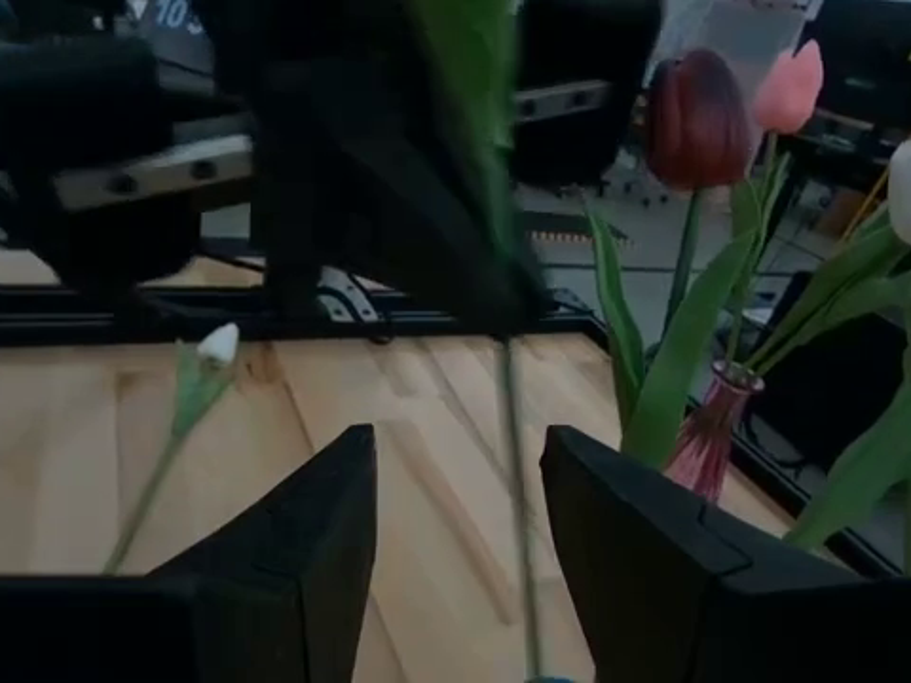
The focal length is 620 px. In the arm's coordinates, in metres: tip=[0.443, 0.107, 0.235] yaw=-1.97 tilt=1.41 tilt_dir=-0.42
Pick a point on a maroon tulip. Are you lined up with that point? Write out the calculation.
Maroon tulip: at (699, 145)
Spot straight below the gripper: below the image
Offset right in the image ≈ 0.074 m
Offset up in the image ≈ 0.111 m
Image right, in the arm's axes = (cos(yaw), sin(yaw)) = (cos(-1.97), sin(-1.97)) = (-0.389, -0.921)
Image up, in the arm's axes = (-sin(yaw), cos(yaw)) = (0.921, -0.389)
Move = offset right × image right + offset up × image up = 0.074 × (-0.389, -0.921) + 0.111 × (0.921, -0.389) = (0.073, -0.111) m
Goal = tip + move = (0.443, 0.107) + (0.073, -0.111) = (0.516, -0.004) m
Length of the move = √(0.073² + (-0.111)²) = 0.133 m
Lined up (within 0.02 m)? 0.133 ≥ 0.02, so no
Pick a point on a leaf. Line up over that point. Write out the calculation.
Leaf: at (906, 443)
Spot straight below the gripper: below the image
Offset right in the image ≈ 0.148 m
Offset up in the image ≈ 0.061 m
Image right, in the arm's axes = (cos(yaw), sin(yaw)) = (cos(-1.97), sin(-1.97)) = (-0.389, -0.921)
Image up, in the arm's axes = (-sin(yaw), cos(yaw)) = (0.921, -0.389)
Move = offset right × image right + offset up × image up = 0.148 × (-0.389, -0.921) + 0.061 × (0.921, -0.389) = (-0.001, -0.160) m
Goal = tip + move = (0.443, 0.107) + (-0.001, -0.160) = (0.442, -0.053) m
Length of the move = √((-0.001)² + (-0.160)²) = 0.160 m
Lined up already (within 0.02 m)? 0.160 ≥ 0.02, so no
